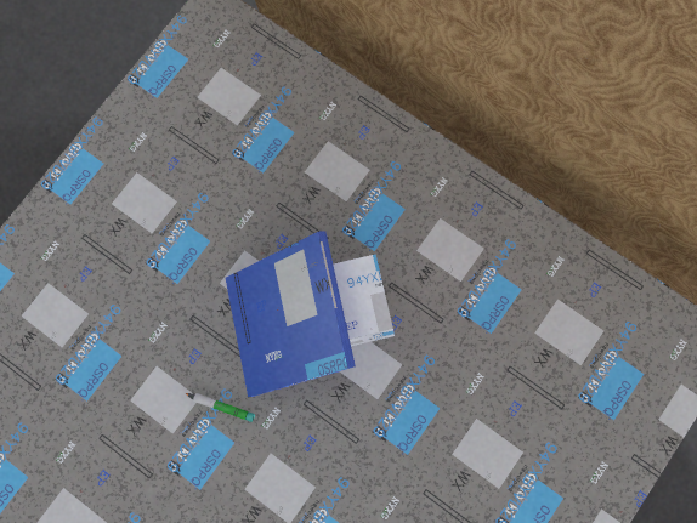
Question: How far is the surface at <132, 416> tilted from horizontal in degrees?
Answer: 0

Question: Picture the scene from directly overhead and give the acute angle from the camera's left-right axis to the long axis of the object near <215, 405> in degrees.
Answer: 20

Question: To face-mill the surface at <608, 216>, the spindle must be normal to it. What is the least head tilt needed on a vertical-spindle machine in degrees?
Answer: 90

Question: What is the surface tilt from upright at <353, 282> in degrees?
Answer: 90

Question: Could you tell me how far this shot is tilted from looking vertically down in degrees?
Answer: 10

